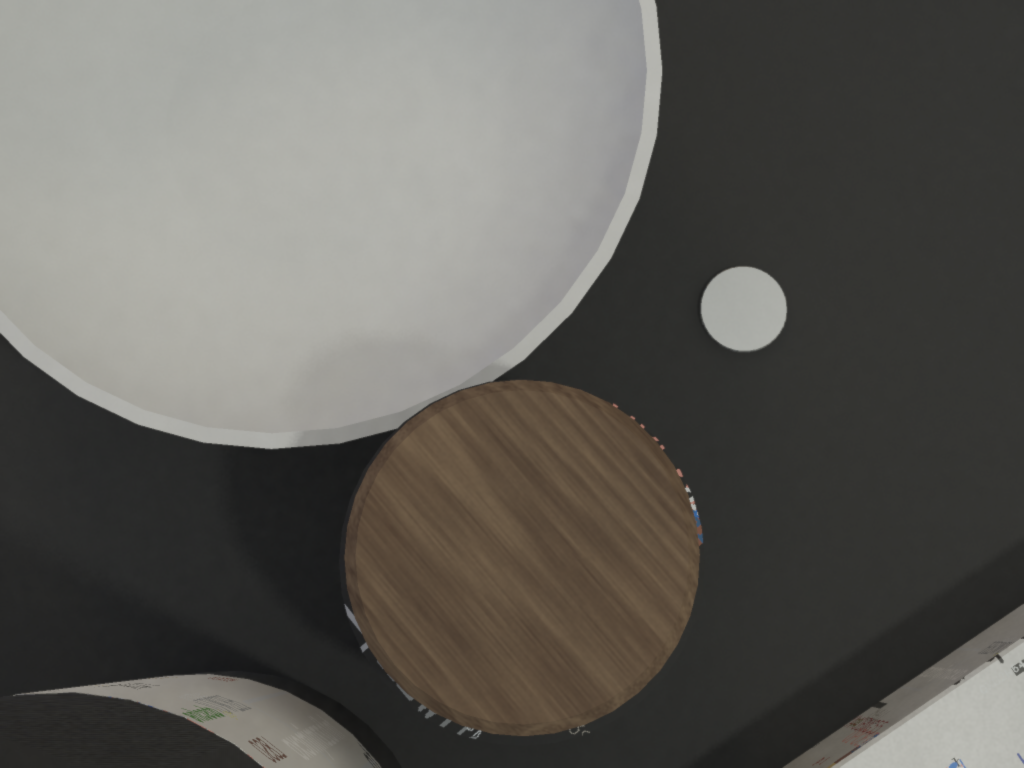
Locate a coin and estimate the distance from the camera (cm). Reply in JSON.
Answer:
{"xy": [743, 309], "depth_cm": 42.2}

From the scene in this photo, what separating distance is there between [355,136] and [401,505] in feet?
0.424

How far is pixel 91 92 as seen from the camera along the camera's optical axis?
0.421 m

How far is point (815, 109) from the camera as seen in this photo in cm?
43.0

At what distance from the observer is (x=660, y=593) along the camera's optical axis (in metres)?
0.319

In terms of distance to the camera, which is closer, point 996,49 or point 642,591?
point 642,591

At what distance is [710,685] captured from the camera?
16.27 inches

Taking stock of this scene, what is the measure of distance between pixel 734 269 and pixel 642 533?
0.385 ft

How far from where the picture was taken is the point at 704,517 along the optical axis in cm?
41.8

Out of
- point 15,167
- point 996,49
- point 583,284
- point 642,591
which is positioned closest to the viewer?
point 642,591

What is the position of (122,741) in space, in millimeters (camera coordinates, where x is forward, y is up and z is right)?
(213, -40, -43)

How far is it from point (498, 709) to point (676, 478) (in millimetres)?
48

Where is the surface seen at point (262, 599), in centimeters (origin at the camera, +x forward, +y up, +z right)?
(41.6, -4.6, -5.4)

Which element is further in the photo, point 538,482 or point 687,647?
point 687,647

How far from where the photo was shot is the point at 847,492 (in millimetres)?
419

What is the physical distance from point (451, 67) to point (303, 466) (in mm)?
94

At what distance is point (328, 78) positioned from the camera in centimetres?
42.7

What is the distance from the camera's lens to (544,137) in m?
0.413
